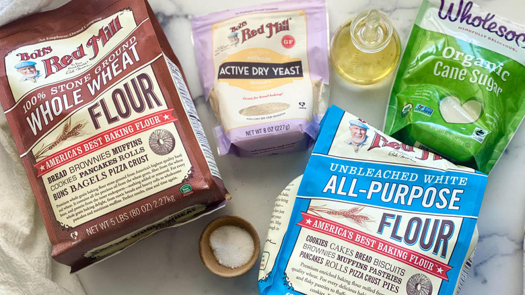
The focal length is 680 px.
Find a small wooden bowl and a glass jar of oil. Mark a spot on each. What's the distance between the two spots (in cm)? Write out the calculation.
Small wooden bowl: at (209, 252), depth: about 69.7 cm
Glass jar of oil: at (365, 48), depth: about 68.3 cm
Offset in the image plane: about 26.1 cm
Depth offset = 69.7 - 68.3 = 1.4 cm
Straight-line distance = sqrt(offset in the image plane^2 + depth offset^2) = sqrt(26.1^2 + 1.4^2) = 26.1 cm
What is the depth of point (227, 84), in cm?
70.4
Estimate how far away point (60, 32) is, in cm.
65.9
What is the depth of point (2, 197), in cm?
65.2
